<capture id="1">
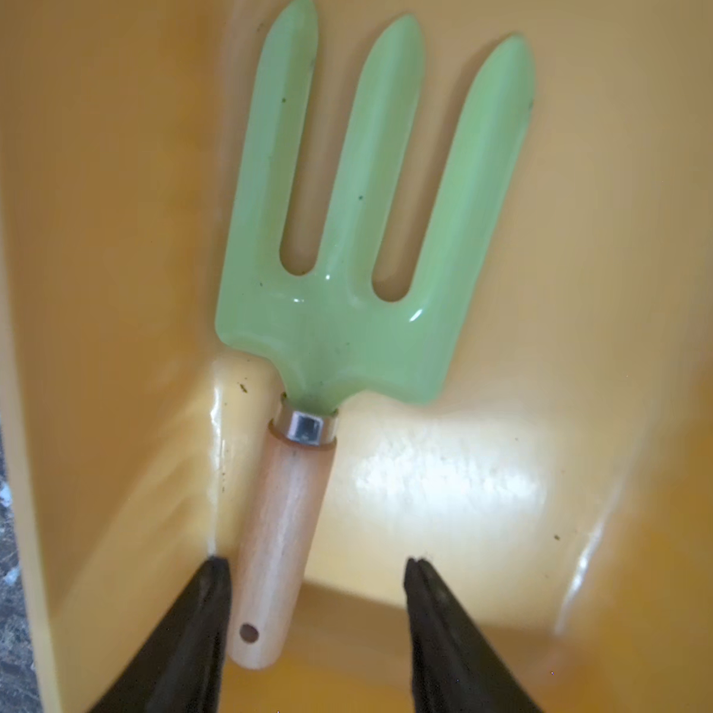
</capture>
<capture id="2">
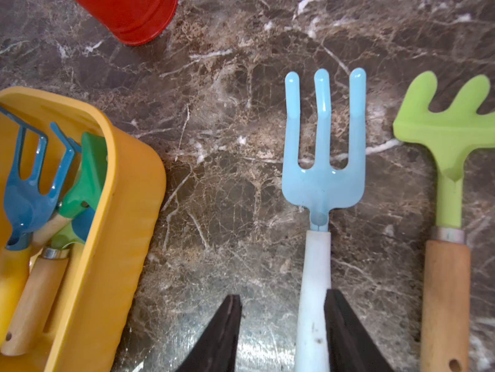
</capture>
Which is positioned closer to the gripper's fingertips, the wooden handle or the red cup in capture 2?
the wooden handle
